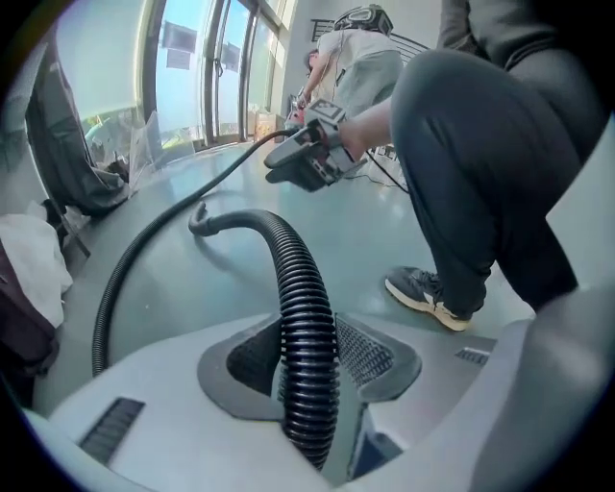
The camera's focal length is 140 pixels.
Quick one: depth of the surface at (407, 254) (inches)? Tell me briefly. -> Estimated at 18.8in.
Work out how far the surface at (368, 237) is from the camera's viewpoint. (Unit: inches) Tell me briefly. -> 20.3in or so.
Do you think the surface at (352, 214) or the surface at (197, 140) is closer to the camera? Tell me briefly. -> Going with the surface at (352, 214).
How far into the scene is the surface at (268, 116), counting from the camera (inches)? Tell me briefly. -> I'd say 77.1in.
Estimate the distance from the camera to the surface at (355, 267). (Unit: inches) Tell me briefly. -> I'd say 16.0in.
What's the camera's distance to the surface at (189, 143) (inches)? Tell me briefly. -> It's roughly 45.8in from the lens.
